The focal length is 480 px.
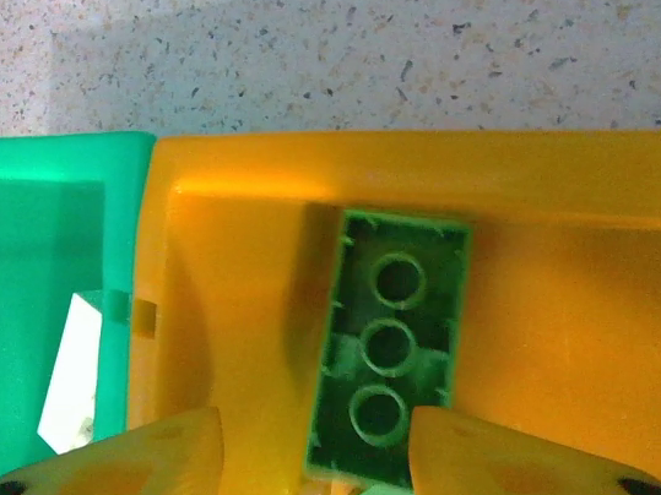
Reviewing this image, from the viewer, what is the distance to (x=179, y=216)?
8.7 centimetres

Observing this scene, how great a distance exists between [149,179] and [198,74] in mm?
115

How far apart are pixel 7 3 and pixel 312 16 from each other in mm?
195

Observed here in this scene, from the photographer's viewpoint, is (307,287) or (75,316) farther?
(75,316)

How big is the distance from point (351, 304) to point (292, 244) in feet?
0.072

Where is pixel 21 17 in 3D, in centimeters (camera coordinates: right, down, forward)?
(-16.2, -12.1, 24.3)

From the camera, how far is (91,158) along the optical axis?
0.324 ft

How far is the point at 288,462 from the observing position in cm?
13.0

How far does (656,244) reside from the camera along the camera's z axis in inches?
4.55

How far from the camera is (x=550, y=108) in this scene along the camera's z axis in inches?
5.09

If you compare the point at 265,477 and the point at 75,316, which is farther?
the point at 75,316

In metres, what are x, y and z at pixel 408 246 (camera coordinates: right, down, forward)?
(0.019, 0.000, 0.119)

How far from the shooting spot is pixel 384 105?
15.1cm

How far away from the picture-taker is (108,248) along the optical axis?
9.5cm

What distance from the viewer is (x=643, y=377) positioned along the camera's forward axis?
0.116 m

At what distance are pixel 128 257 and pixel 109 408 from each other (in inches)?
1.26

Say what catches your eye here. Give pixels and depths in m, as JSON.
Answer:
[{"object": "orange bin", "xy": [233, 273], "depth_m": 0.100}, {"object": "green lego", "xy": [393, 347], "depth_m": 0.117}]

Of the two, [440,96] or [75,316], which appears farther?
[75,316]
